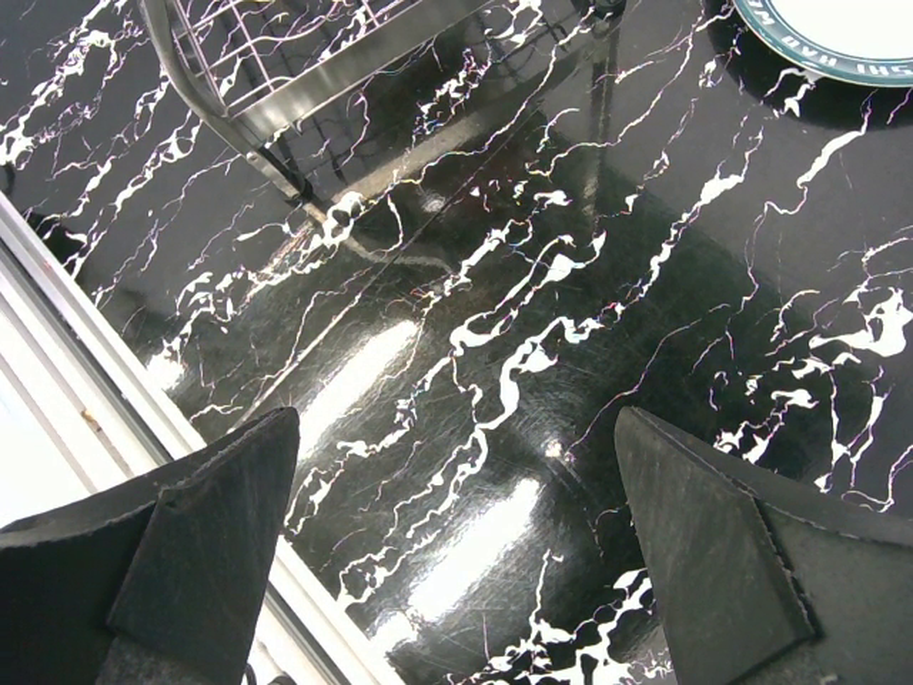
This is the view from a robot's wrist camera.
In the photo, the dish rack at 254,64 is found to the left of the gripper.
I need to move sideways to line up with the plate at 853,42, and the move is 243 mm to the right.
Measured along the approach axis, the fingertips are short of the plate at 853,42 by 280 mm.
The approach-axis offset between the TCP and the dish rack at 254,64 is 372 mm.
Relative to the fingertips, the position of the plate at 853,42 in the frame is higher.
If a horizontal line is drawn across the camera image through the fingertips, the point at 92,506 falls below it.
